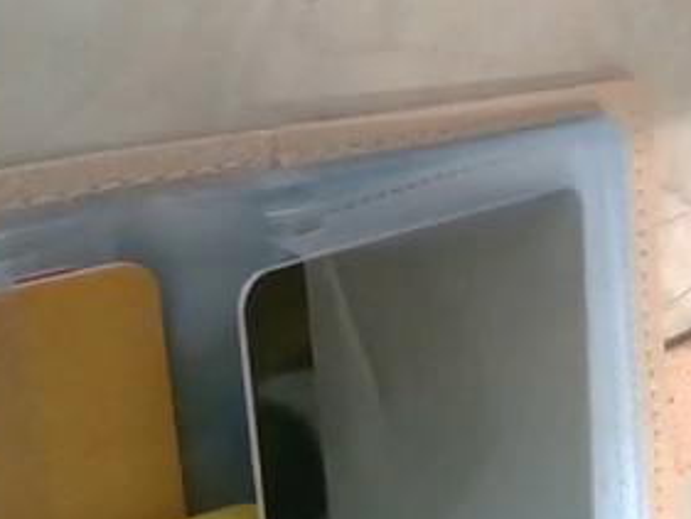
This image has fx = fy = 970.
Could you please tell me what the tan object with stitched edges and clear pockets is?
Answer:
It's a card holder.
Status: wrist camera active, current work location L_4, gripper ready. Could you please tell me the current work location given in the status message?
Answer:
The work location is L_4.
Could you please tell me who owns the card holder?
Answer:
I'm sorry, I can't tell that from the photo.
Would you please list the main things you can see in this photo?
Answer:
A tan card holder, clear plastic sleeves, an orange card and a shiny dark grey card.
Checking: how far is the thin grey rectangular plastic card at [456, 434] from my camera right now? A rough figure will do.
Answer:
About 12 cm
